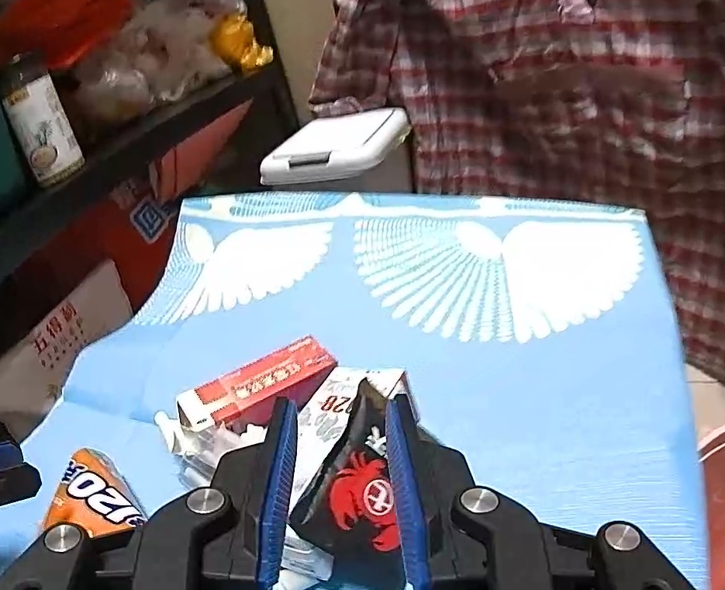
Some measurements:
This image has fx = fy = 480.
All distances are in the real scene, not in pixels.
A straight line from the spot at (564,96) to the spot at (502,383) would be 49.4 centimetres long.
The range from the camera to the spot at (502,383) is 29.1 centimetres.
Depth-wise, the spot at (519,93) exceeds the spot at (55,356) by 18.8 centimetres.
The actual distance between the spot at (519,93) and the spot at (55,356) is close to 71.6 centimetres.
